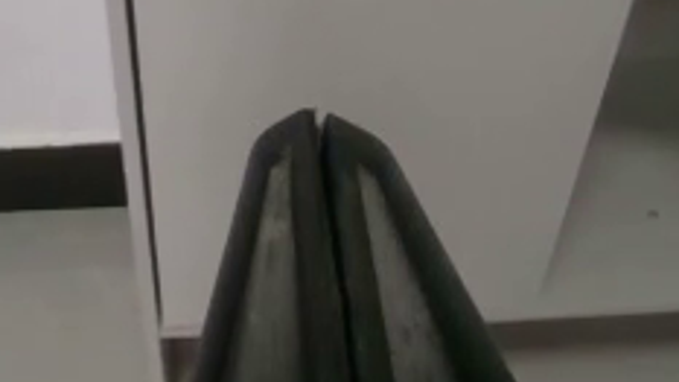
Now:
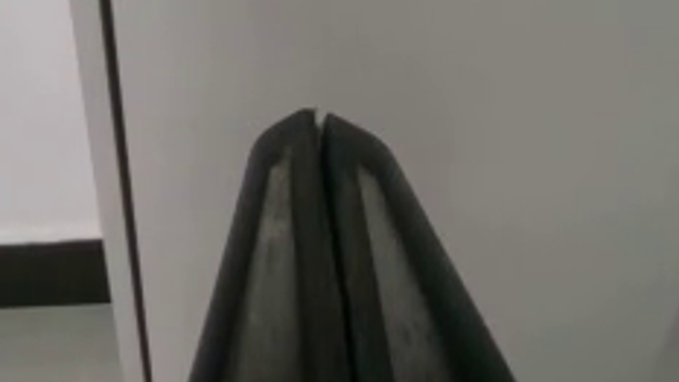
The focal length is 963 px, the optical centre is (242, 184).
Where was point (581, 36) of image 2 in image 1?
out of view
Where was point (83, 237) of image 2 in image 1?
[99, 141]
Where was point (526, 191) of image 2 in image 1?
[458, 17]
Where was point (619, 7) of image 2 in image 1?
out of view
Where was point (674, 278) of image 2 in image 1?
[585, 103]
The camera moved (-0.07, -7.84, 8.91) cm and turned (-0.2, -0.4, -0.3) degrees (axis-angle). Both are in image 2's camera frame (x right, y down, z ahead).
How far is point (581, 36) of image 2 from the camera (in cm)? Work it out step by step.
Match in image 1: out of view, so can't triangulate
Depth ≈ 29.7 cm
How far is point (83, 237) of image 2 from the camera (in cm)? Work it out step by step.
Match in image 1: (99, 141)
Lens distortion: small
With the camera's turn undone = (99, 141) rotated by (0.2, 0.4, 0.3) degrees = (106, 137)
Parallax in y = 137 - 237 = -100 px
Pixels from centre = 137 - 184 = -47 px
Depth = (focal length · move down - pixels from centre · move ahead) / parallax = (963 · (-7.84) - (-47) · 8.91) / (-100) = (-7549.92 - (-418.77)) / (-100) = -7131.15 / (-100) = 71.3 cm
